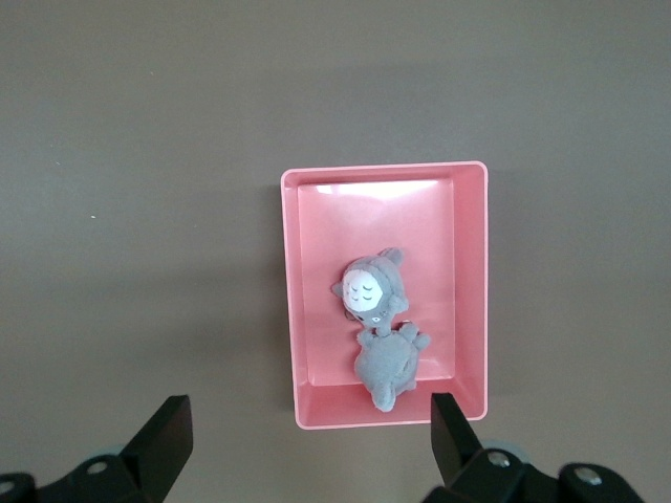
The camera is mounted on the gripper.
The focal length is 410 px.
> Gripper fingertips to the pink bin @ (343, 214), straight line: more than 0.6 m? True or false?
False.
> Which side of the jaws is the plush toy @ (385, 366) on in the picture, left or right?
Right.
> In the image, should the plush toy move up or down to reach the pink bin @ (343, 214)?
Up.
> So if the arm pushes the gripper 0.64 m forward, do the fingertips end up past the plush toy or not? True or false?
True.
